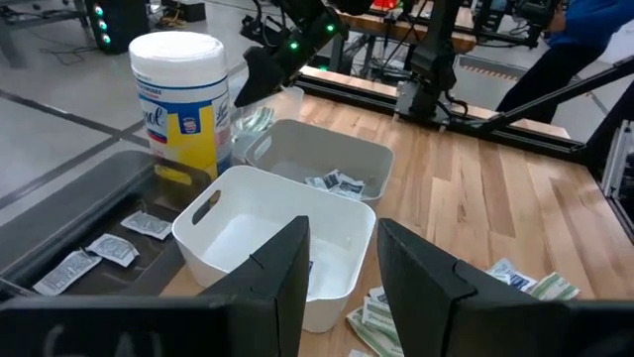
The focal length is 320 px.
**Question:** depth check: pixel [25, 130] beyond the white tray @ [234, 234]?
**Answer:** Yes

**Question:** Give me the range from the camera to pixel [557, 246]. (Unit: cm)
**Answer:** 47.4 cm

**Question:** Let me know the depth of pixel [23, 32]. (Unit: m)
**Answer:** 3.063 m

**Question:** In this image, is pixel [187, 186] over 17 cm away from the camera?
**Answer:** Yes

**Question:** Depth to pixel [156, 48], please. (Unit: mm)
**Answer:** 347 mm

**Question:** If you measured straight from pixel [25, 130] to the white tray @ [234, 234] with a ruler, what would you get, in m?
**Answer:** 2.264 m

